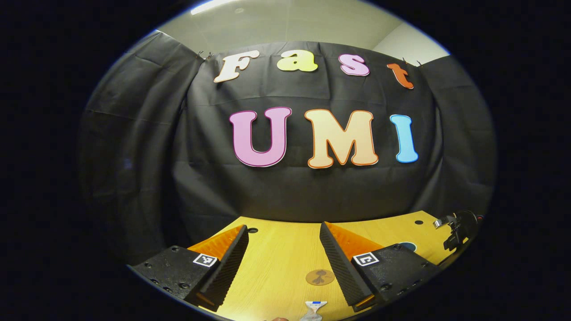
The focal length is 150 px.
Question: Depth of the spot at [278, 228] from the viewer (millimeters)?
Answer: 598

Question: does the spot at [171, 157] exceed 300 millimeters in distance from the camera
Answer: Yes

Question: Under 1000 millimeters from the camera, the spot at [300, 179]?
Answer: Yes

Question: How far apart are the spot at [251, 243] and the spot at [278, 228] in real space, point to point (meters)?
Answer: 0.169

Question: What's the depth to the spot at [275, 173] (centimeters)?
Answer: 66.2

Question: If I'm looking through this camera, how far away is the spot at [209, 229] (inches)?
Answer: 26.4

